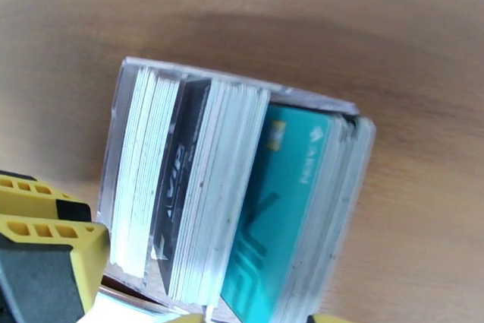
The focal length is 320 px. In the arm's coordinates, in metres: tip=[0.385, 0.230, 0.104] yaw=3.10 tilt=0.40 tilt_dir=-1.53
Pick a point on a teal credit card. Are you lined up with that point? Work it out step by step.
Teal credit card: at (295, 134)
Going straight down, the gripper lands at: (276, 298)
Gap right in the picture ≈ 0.007 m
Gap up in the picture ≈ 0.055 m
Picture right, in the arm's axes = (cos(yaw), sin(yaw)) = (cos(3.10), sin(3.10)) = (-0.999, 0.042)
Picture up, in the arm's axes = (-sin(yaw), cos(yaw)) = (-0.042, -0.999)
Move = gap right * picture right + gap up * picture up = 0.007 * (-0.999, 0.042) + 0.055 * (-0.042, -0.999) = (-0.009, -0.055) m
New position = tip + move = (0.385, 0.230) + (-0.009, -0.055) = (0.376, 0.175) m
Length of the move = sqrt((-0.009)^2 + (-0.055)^2) = 0.056 m
Lined up (within 0.02 m)? 0.056 >= 0.02, so no
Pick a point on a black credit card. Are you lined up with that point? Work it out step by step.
Black credit card: at (179, 155)
Going straight down, the gripper lands at: (276, 298)
Gap right in the picture ≈ -0.037 m
Gap up in the picture ≈ 0.048 m
Picture right, in the arm's axes = (cos(yaw), sin(yaw)) = (cos(3.10), sin(3.10)) = (-0.999, 0.042)
Picture up, in the arm's axes = (-sin(yaw), cos(yaw)) = (-0.042, -0.999)
Move = gap right * picture right + gap up * picture up = -0.037 * (-0.999, 0.042) + 0.048 * (-0.042, -0.999) = (0.035, -0.050) m
New position = tip + move = (0.385, 0.230) + (0.035, -0.050) = (0.420, 0.180) m
Length of the move = sqrt(0.035^2 + (-0.050)^2) = 0.061 m
Lined up (within 0.02 m)? 0.061 >= 0.02, so no
